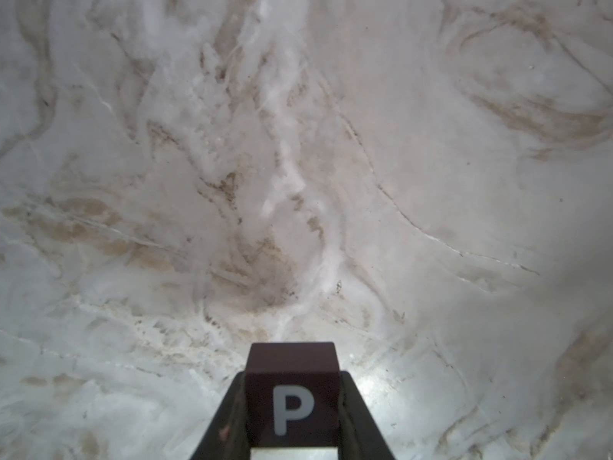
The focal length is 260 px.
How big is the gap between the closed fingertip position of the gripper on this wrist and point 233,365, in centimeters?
4.7

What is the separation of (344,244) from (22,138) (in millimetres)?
148

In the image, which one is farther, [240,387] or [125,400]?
[125,400]

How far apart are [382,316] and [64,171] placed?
16.0cm

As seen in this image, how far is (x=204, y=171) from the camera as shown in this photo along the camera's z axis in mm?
117

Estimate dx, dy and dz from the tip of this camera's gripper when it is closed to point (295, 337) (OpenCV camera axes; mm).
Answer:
(-2, -3, 35)

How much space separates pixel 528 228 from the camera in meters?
0.139

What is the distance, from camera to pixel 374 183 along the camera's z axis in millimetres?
127

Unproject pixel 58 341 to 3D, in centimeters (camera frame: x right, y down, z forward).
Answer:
(-11.7, 4.9, 11.4)

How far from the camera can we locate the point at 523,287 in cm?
14.1

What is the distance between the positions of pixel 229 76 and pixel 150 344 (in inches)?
4.80

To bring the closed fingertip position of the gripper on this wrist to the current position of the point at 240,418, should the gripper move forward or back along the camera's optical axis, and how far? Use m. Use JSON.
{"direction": "back", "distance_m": 0.020}

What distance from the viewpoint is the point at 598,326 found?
149 mm

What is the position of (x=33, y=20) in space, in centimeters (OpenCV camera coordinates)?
(-11.2, -8.1, 10.4)

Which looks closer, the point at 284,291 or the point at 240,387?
the point at 240,387

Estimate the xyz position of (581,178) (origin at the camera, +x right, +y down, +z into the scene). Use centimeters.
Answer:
(14.2, -2.5, 14.0)

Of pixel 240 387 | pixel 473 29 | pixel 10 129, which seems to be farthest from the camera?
pixel 473 29

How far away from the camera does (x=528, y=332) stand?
0.472 feet

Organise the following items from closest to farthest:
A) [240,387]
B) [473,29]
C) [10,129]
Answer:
1. [240,387]
2. [10,129]
3. [473,29]

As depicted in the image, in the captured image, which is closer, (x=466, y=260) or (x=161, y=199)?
(x=161, y=199)

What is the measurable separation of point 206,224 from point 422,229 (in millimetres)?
105

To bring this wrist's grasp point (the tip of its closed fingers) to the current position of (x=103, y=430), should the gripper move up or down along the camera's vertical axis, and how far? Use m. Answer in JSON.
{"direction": "down", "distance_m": 0.039}

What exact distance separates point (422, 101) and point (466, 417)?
0.159 metres

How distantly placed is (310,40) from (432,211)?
0.309 ft

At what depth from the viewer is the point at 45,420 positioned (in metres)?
0.116

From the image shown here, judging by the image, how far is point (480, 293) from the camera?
139 millimetres

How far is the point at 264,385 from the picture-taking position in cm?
7.7
